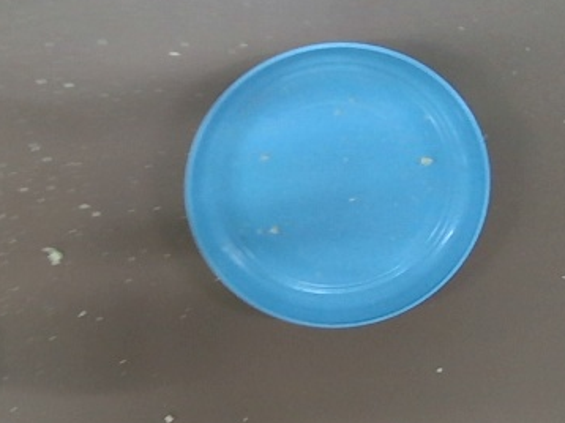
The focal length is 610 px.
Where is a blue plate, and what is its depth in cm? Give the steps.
Location: (336, 180)
Opposite edges: (185, 184), (488, 184)
Apparent size = 488 - 185 = 303 px
True size ≈ 19.8 cm
Distance = focal length * true size / apparent size = 610 * 19.8 / 303 = 39.9 cm
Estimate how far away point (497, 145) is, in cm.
40.9
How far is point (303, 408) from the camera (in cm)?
49.6
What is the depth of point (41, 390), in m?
0.51
